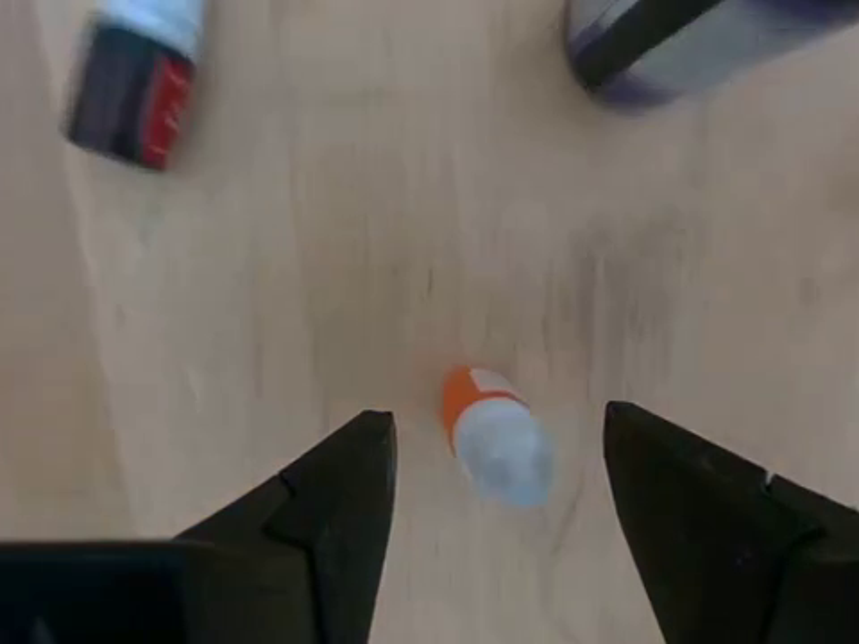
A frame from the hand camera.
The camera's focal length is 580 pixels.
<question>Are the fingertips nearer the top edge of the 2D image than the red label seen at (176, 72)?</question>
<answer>No.</answer>
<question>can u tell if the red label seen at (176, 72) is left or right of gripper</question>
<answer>Left.</answer>
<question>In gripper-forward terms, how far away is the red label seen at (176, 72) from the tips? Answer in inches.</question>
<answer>Around 0.8 inches.</answer>
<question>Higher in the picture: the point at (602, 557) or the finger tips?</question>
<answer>The finger tips.</answer>
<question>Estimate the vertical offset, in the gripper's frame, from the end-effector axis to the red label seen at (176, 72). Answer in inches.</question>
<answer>2.5 inches up.</answer>
